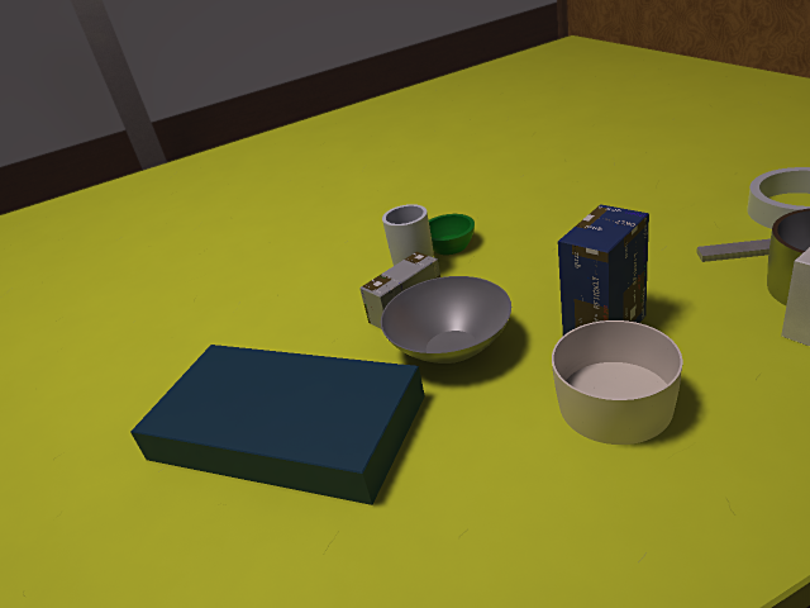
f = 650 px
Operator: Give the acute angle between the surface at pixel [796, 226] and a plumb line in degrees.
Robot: 1°
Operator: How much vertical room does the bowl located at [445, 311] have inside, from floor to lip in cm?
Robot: 3.5 centimeters
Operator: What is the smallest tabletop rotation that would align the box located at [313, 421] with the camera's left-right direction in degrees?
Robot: 21°
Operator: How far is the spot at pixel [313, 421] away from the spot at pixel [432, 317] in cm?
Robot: 15.8 centimeters
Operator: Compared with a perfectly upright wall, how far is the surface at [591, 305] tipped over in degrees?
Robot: 0°
